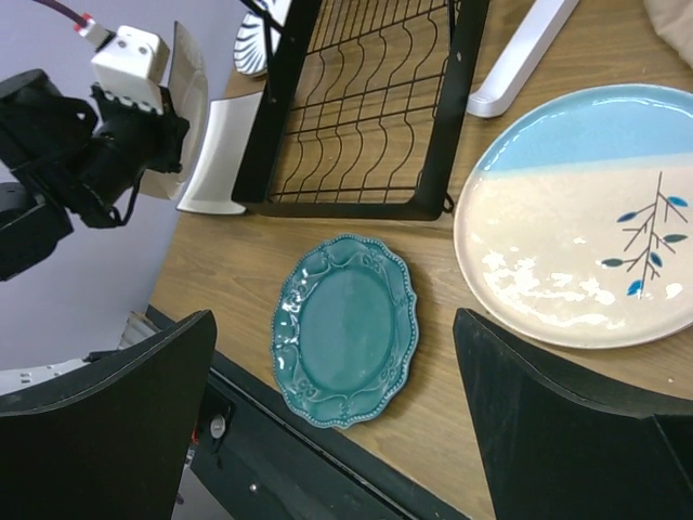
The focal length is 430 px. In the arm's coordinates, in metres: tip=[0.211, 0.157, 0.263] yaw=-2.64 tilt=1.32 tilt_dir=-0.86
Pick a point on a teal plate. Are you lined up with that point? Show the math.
Teal plate: at (344, 327)
Going straight down, the gripper lands at: (542, 376)
Offset right in the image ≈ -0.196 m
Offset up in the image ≈ 0.067 m
Image right, in the arm's axes = (cos(yaw), sin(yaw)) = (cos(-2.64), sin(-2.64)) = (-0.877, -0.481)
Image up, in the arm's axes = (-sin(yaw), cos(yaw)) = (0.481, -0.877)
Move = offset right × image right + offset up × image up = -0.196 × (-0.877, -0.481) + 0.067 × (0.481, -0.877) = (0.204, 0.036) m
Target = tip + move = (0.211, 0.157) + (0.204, 0.036) = (0.415, 0.193) m
Distance to move = √(0.204² + 0.036²) = 0.207 m
Lined up (within 0.02 m)? 0.207 ≥ 0.02, so no
